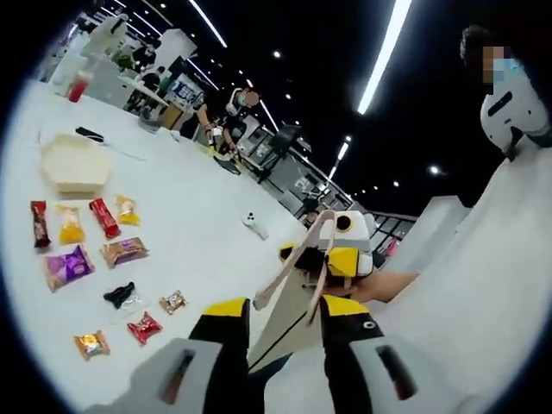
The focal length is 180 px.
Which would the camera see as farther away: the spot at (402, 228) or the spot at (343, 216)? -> the spot at (402, 228)
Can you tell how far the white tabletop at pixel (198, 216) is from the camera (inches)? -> 19.4 inches
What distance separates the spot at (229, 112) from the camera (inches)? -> 57.4 inches
